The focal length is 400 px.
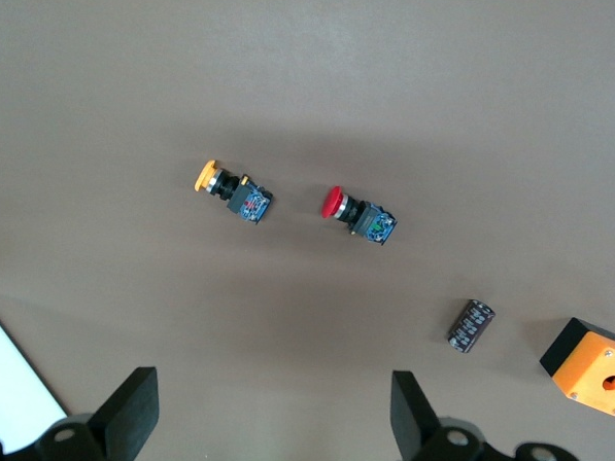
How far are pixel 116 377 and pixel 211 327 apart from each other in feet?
0.545

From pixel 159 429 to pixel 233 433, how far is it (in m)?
0.111

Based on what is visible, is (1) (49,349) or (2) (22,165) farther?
(1) (49,349)

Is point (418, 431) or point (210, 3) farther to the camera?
point (210, 3)

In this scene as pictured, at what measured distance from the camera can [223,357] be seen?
21.06 inches

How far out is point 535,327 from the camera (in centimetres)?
50.5

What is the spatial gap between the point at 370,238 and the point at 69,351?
0.440 meters

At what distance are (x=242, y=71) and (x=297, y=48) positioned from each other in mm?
61

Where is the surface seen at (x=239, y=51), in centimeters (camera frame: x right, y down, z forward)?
(-7.0, -18.3, 40.9)

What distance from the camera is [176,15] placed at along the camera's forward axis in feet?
1.310

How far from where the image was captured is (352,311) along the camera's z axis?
0.505 meters

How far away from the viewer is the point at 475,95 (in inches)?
16.36

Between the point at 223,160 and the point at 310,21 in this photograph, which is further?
the point at 223,160

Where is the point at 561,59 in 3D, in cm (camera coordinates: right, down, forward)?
(25.6, -17.3, 40.2)

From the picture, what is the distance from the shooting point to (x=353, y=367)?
53.4 cm

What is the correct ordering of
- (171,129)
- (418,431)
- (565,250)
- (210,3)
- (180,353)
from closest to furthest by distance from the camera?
(418,431) → (210,3) → (171,129) → (565,250) → (180,353)

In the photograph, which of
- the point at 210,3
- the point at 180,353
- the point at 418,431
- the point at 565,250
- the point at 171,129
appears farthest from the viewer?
the point at 180,353

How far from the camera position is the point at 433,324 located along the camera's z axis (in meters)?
0.508

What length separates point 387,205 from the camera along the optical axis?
45.8 centimetres

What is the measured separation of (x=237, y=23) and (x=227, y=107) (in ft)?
0.272

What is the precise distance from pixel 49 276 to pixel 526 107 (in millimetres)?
597

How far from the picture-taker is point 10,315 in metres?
0.524

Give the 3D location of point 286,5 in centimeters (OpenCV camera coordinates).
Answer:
(-2.0, -22.2, 39.3)
